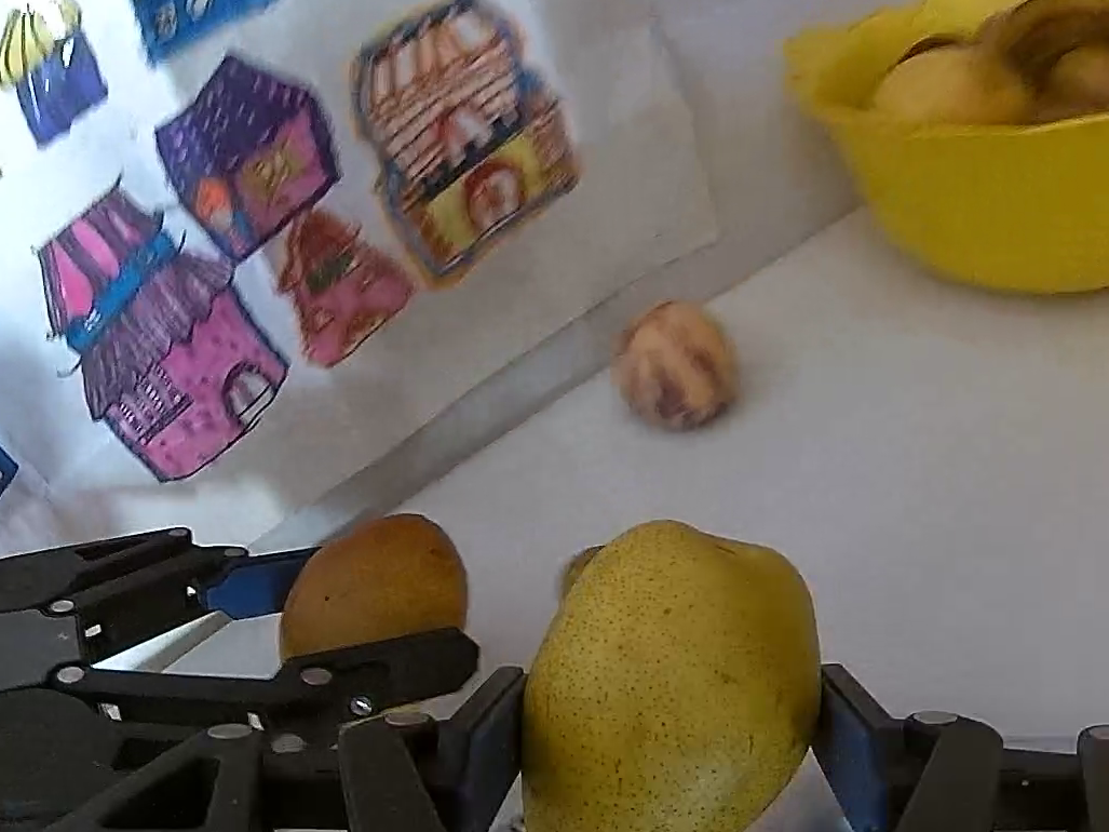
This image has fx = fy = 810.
Input: Moving the yellow bowl located at x=1096, y=201 which way, left or right, would make it less off-centre in the picture?
Output: left
Input: Dragging the yellow bowl located at x=1096, y=201 to the right in the image: toward the centre or away from the centre?
Output: away from the centre
